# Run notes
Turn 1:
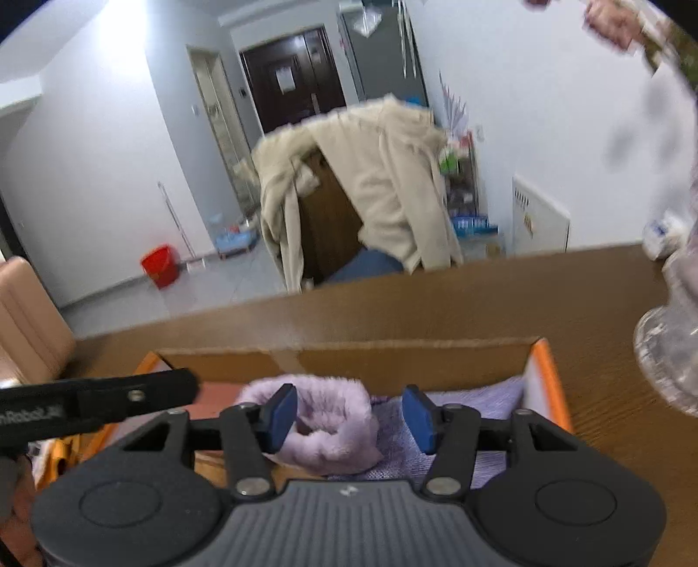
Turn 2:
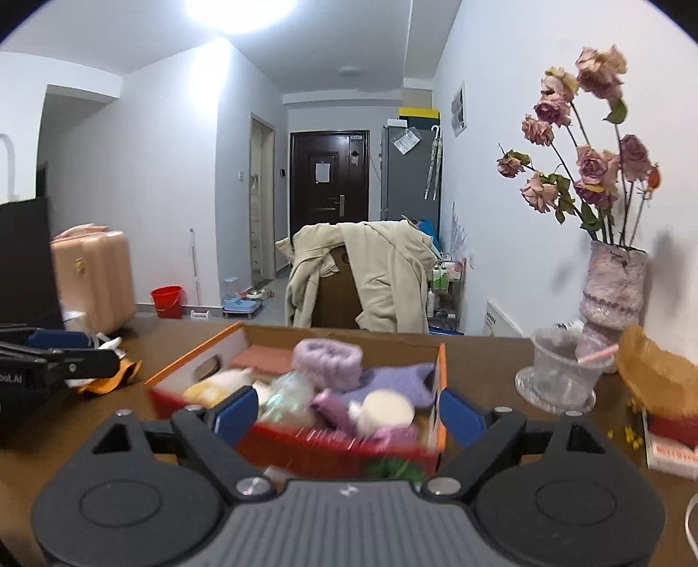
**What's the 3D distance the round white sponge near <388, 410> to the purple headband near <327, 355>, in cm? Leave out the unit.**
11.6

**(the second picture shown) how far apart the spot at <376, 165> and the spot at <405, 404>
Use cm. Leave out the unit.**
452.8

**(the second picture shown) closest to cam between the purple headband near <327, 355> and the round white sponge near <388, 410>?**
round white sponge

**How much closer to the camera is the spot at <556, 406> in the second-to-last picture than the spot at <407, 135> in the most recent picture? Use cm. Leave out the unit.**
250.1

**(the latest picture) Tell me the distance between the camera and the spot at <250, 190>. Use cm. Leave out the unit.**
340.5

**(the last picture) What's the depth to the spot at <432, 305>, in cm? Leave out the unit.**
205.9

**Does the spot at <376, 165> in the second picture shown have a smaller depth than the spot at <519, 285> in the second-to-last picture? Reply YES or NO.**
NO

